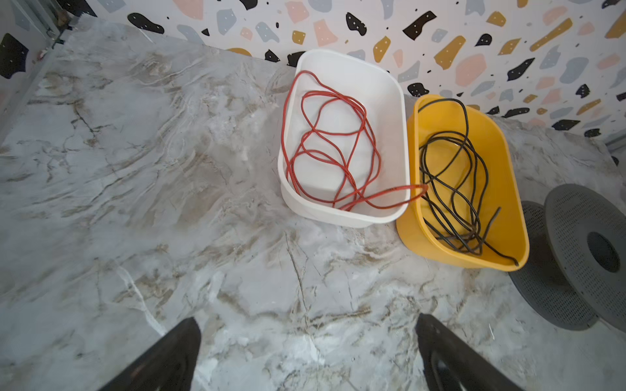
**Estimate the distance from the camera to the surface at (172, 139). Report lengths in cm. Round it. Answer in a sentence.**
Measured from the camera, the surface at (172, 139) is 29 centimetres away.

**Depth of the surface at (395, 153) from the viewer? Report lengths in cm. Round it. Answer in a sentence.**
From the lens, the surface at (395, 153) is about 31 centimetres away.

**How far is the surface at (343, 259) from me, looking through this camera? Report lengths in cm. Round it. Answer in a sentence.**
The distance from the camera to the surface at (343, 259) is 29 centimetres.

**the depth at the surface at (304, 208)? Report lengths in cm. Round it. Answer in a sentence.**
The surface at (304, 208) has a depth from the camera of 26 centimetres.

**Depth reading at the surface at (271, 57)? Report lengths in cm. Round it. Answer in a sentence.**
The depth at the surface at (271, 57) is 40 centimetres.

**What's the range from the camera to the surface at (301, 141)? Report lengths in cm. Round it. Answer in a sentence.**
Relative to the camera, the surface at (301, 141) sits at a depth of 32 centimetres.

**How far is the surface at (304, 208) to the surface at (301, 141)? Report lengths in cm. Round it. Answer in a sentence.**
Measured in 3D, the distance from the surface at (304, 208) to the surface at (301, 141) is 11 centimetres.

